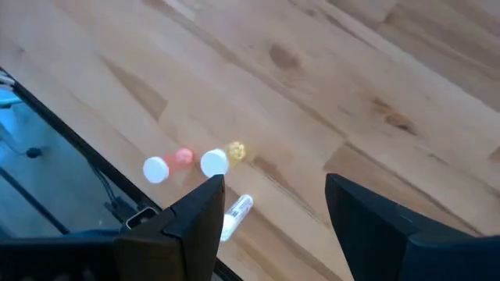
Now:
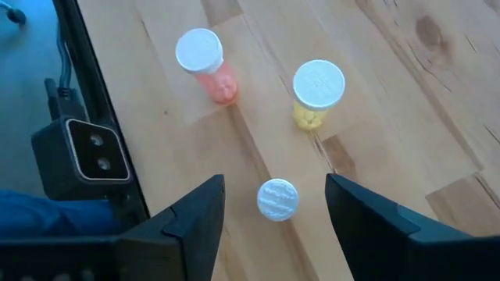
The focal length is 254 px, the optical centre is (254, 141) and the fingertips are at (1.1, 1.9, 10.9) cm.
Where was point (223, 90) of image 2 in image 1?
[185, 160]
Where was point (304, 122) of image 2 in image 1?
[236, 157]
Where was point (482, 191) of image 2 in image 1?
[352, 150]
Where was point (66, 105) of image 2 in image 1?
[121, 211]
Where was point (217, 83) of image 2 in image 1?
[179, 158]
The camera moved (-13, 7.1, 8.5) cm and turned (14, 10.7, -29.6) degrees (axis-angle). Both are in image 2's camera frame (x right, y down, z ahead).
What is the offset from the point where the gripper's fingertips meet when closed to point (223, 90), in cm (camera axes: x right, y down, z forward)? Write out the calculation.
Match in image 1: (185, 160)
Lens distortion: small
Without the rotation = (185, 160) rotated by (-14, -10.7, 29.6) degrees = (112, 171)
Disparity in x = 112 - 223 = -111 px
Pixels from centre = 112 - 254 = -142 px
Depth = (focal length × move right - pixels from centre × move ahead) / disparity = (254 × (-13) - (-142) × 8.5) / (-111) = (-3302 - (-1207)) / (-111) = -2095 / (-111) = 18.9 cm
Right of the camera = (x - centre x) × depth / focal length = (223 - 254) × 18.9 / 254 = -2.3 cm
Down from the camera = (y - centre y) × depth / focal length = (90 - 141) × 18.9 / 254 = -3.8 cm
From the fingertips = (right, down, depth) - fingertips = (-2.3, -3.8, 18.9) - (1.1, 1.9, 10.9) = (-3.4, -5.7, 8.0) cm
Between the fingers? no
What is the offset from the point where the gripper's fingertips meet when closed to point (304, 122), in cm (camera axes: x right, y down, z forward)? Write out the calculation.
Match in image 1: (236, 157)
Lens distortion: small
Without the rotation = (236, 157) rotated by (-14, -10.7, 29.6) degrees = (165, 196)
Disparity in x = 165 - 304 = -139 px
Pixels from centre = 165 - 254 = -89 px
Depth = (focal length × move right - pixels from centre × move ahead) / disparity = (254 × (-13) - (-89) × 8.5) / (-139) = (-3302 - (-756.5)) / (-139) = -2545.5 / (-139) = 18.3 cm
Right of the camera = (x - centre x) × depth / focal length = (304 - 254) × 18.3 / 254 = 3.6 cm
Down from the camera = (y - centre y) × depth / focal length = (122 - 141) × 18.3 / 254 = -1.4 cm
From the fingertips = (right, down, depth) - fingertips = (3.6, -1.4, 18.3) - (1.1, 1.9, 10.9) = (2.5, -3.3, 7.4) cm
Between the fingers? no
